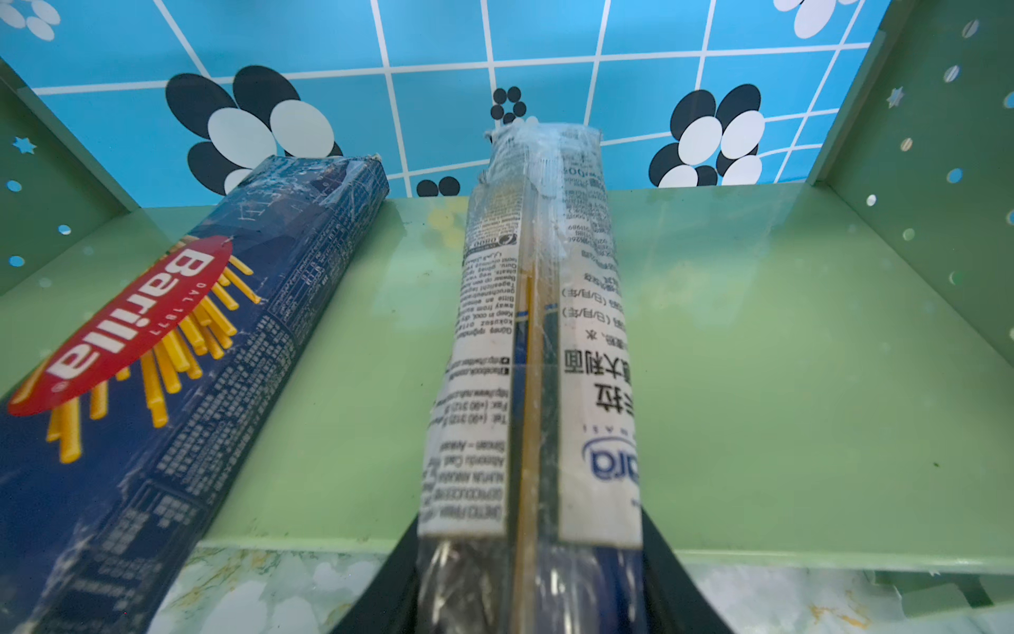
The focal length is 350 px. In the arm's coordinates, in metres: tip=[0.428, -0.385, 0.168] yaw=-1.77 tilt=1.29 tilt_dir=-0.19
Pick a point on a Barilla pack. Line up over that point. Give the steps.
Barilla pack: at (132, 423)
Spot straight below the gripper: (525, 529)
Error right in the picture ≈ -0.114 m
Error up in the picture ≈ 0.017 m
Picture right, in the arm's axes = (cos(yaw), sin(yaw)) = (cos(-1.77), sin(-1.77)) = (-0.198, -0.980)
Picture up, in the arm's axes = (-sin(yaw), cos(yaw)) = (0.980, -0.198)
Move = error right × picture right + error up × picture up = -0.114 × (-0.198, -0.980) + 0.017 × (0.980, -0.198) = (0.039, 0.108) m
Target = tip + move = (0.428, -0.385) + (0.039, 0.108) = (0.467, -0.277) m
Distance to move = √(0.039² + 0.108²) = 0.115 m
Lined up before the move (within 0.02 m)? 0.115 ≥ 0.02, so no
